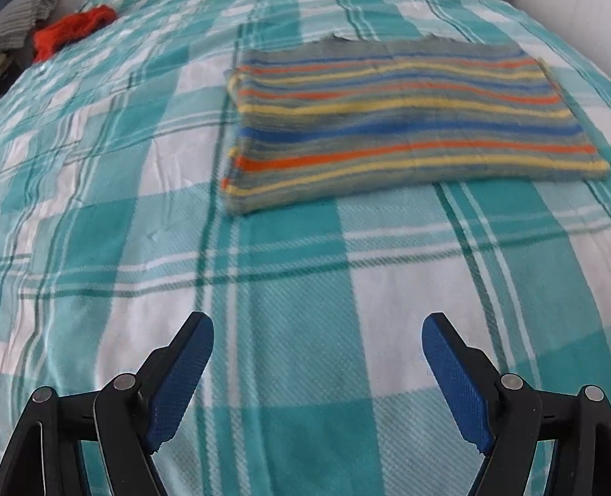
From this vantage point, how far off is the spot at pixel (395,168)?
The depth is 22.3 centimetres.

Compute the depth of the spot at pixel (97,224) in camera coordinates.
23.4 centimetres from the camera.

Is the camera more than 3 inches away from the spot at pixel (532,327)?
yep

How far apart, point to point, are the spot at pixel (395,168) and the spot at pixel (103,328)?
roughly 24.0 centimetres

